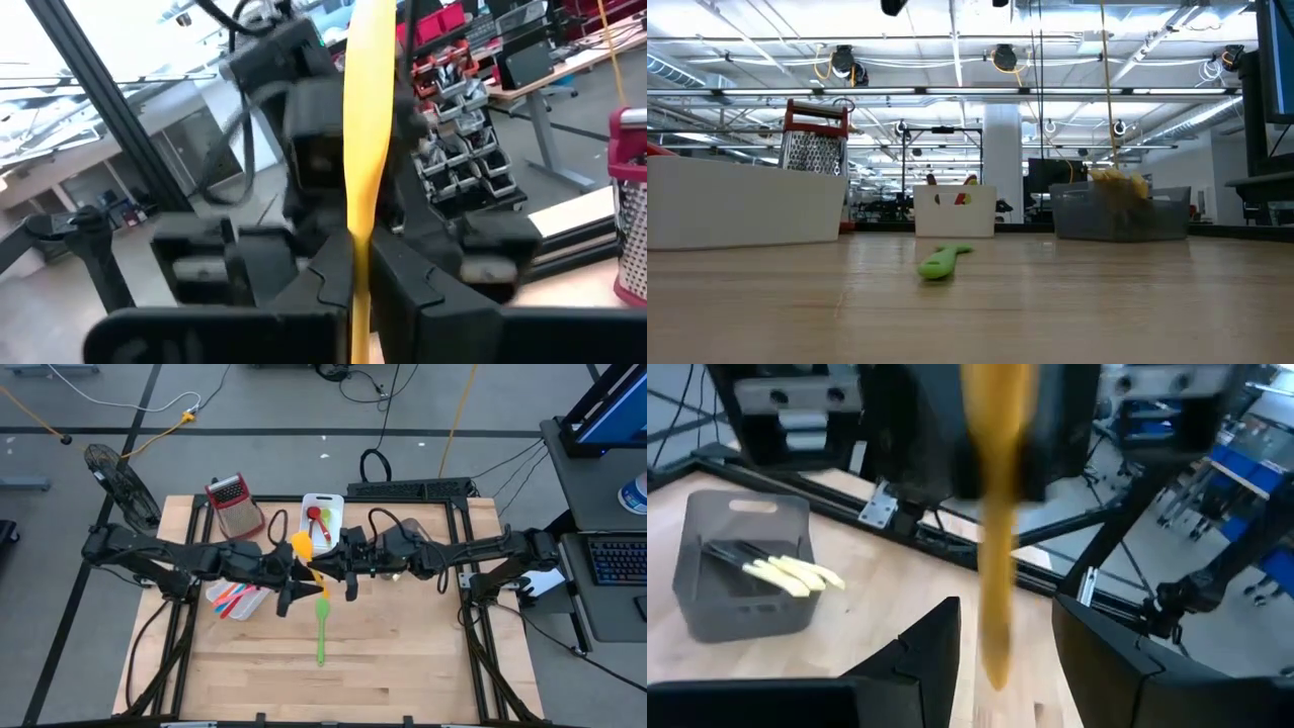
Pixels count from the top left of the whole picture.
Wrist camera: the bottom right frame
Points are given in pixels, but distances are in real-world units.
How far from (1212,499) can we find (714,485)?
4749 mm

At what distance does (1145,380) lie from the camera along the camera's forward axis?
4.97 inches

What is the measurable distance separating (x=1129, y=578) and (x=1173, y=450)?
2995 millimetres

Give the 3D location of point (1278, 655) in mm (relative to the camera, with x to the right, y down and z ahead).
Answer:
(2659, 924, 2825)

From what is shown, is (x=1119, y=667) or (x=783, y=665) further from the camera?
(x=783, y=665)

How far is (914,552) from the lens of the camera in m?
0.617

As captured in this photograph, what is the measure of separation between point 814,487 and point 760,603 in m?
0.343

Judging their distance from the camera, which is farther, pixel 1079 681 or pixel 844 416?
pixel 844 416

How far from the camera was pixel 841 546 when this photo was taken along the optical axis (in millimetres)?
551

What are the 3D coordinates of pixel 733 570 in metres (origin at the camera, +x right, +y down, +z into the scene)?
(-0.307, 0.027, 0.415)

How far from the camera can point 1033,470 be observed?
0.073 meters

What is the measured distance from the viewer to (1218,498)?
3.838 meters

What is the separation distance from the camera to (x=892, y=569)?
558 millimetres

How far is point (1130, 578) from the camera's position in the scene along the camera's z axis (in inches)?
111.25

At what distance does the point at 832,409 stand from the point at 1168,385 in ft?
0.435

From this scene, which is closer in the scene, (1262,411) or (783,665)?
(783,665)

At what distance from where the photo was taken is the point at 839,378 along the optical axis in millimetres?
118
